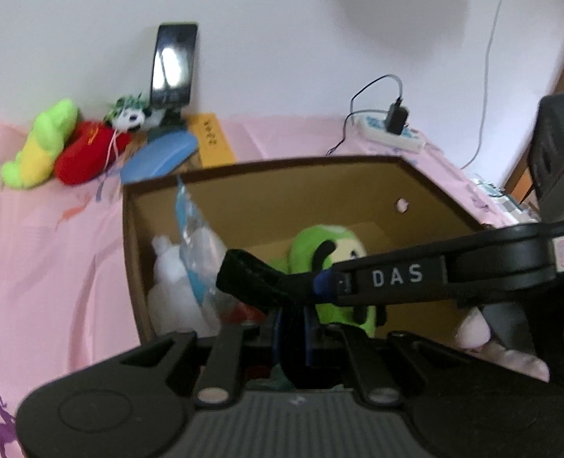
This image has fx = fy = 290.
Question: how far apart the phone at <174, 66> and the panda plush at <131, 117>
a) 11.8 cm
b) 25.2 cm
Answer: a)

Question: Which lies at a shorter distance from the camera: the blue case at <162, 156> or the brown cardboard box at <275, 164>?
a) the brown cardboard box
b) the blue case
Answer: a)

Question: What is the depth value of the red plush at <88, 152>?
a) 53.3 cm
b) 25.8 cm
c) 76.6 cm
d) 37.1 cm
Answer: d)

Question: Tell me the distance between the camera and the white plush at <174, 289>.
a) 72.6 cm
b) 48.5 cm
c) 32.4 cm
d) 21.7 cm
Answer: d)

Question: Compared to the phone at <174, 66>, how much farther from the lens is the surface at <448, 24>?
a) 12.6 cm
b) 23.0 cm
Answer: a)

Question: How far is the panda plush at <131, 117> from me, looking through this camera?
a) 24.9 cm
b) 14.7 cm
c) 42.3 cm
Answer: c)

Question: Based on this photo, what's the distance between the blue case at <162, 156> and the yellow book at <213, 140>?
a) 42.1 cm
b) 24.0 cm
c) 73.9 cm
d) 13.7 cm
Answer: d)

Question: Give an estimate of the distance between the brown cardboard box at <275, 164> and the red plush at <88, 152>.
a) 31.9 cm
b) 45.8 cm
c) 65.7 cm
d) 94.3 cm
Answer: a)

